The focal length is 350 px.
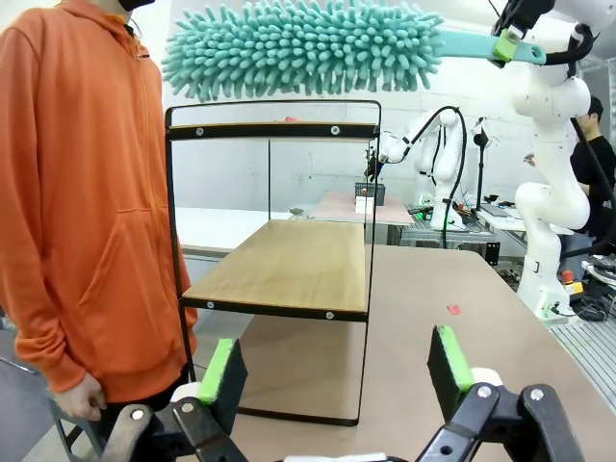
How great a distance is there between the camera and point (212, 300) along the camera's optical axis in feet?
1.166

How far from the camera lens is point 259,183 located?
143.59 inches

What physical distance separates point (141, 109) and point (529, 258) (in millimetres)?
1048

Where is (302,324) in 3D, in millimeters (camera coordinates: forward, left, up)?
(623, 11, -162)

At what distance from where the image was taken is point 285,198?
12.065 ft

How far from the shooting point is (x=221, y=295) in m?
0.363

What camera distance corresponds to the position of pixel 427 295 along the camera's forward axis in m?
0.747

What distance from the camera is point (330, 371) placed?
0.491 m

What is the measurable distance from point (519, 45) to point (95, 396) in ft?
2.521

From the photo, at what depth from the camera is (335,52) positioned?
11.11 inches

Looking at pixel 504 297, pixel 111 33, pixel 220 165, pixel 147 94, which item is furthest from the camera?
pixel 220 165

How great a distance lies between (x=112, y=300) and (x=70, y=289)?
71 mm

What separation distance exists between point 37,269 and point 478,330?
74.4 centimetres

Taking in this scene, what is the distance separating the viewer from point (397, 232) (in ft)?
6.900

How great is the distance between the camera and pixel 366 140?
30.2 cm

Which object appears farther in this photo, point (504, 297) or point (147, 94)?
point (504, 297)

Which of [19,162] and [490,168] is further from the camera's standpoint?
[490,168]

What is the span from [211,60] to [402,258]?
2.721ft

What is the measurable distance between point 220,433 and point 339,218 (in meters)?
1.859

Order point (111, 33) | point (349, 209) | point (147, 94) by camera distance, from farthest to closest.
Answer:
point (349, 209) → point (147, 94) → point (111, 33)

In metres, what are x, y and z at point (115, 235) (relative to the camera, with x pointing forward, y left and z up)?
(0.478, 0.294, 0.001)

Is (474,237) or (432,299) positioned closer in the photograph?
(432,299)

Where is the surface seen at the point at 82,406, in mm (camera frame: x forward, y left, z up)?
(429, 364, -274)
